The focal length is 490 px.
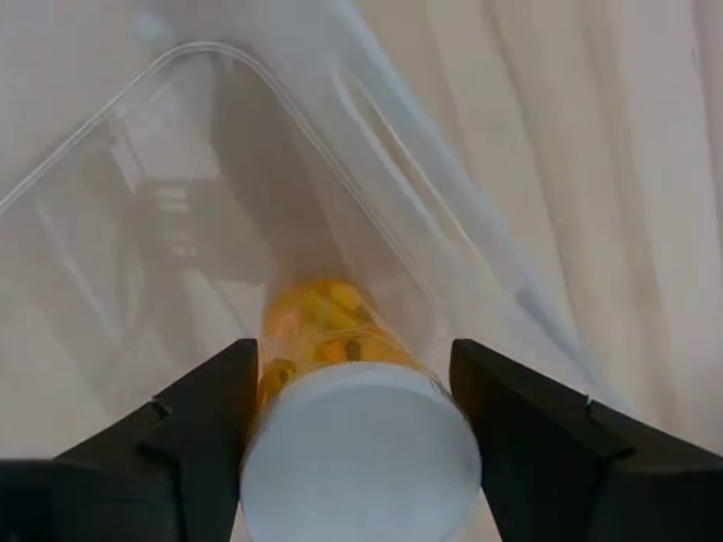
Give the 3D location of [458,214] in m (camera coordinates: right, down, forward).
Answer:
(0.030, -0.018, 0.156)

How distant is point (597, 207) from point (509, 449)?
0.348 ft

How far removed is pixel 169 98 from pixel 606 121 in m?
0.13

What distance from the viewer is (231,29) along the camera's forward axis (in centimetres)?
12.9

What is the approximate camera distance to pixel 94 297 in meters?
0.14

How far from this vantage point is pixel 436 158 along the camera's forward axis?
0.15 meters

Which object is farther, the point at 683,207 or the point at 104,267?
the point at 683,207

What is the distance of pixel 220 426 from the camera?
0.243ft

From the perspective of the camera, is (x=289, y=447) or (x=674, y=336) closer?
(x=289, y=447)

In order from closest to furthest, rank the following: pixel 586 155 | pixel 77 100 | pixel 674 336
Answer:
1. pixel 77 100
2. pixel 586 155
3. pixel 674 336

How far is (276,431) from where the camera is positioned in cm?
7.9

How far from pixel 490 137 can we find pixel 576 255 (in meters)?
0.05

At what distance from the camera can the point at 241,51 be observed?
0.429 feet

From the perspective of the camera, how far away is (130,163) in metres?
0.13

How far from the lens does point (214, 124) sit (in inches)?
5.31

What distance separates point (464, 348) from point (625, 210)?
0.10 meters

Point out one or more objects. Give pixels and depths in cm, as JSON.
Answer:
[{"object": "white cap", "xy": [354, 450], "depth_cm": 8.3}]

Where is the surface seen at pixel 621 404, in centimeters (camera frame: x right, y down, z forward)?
(9.5, 4.9, 18.9)
